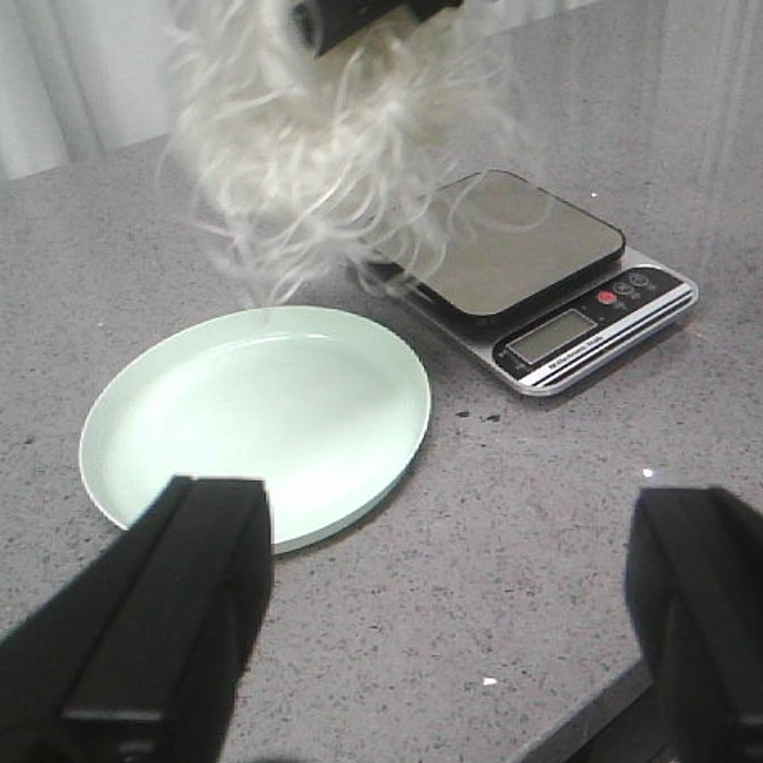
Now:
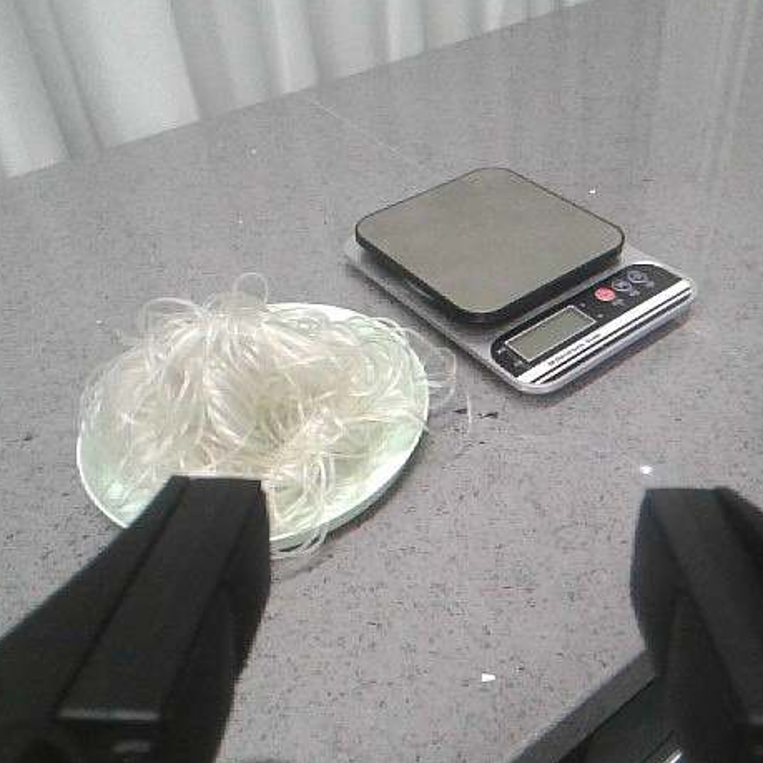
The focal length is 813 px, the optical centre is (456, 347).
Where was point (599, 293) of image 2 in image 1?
[600, 296]
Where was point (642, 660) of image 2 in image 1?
[643, 664]
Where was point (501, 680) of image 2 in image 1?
[503, 684]
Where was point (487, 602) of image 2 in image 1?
[489, 606]
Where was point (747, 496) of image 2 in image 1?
[747, 499]
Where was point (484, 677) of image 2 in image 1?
[486, 681]
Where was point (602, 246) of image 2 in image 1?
[604, 249]
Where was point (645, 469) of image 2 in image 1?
[647, 472]
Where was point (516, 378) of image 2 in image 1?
[517, 381]
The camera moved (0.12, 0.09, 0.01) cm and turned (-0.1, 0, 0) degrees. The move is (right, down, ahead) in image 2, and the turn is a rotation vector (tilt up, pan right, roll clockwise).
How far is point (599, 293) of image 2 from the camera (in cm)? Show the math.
Match in image 1: (600, 296)
Lens distortion: small
With the camera's turn undone = (600, 296) rotated by (0.1, 0, 0) degrees = (600, 295)
Disparity in y = 295 - 293 = 2 px, too small to triangulate
Depth ~ 50.1 cm
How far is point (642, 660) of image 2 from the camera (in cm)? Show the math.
Match in image 1: (643, 664)
Lens distortion: small
With the camera's turn undone = (643, 664) rotated by (0.1, 0, 0) degrees = (643, 662)
Disparity in y = 662 - 660 = 2 px, too small to triangulate
Depth ~ 34.6 cm
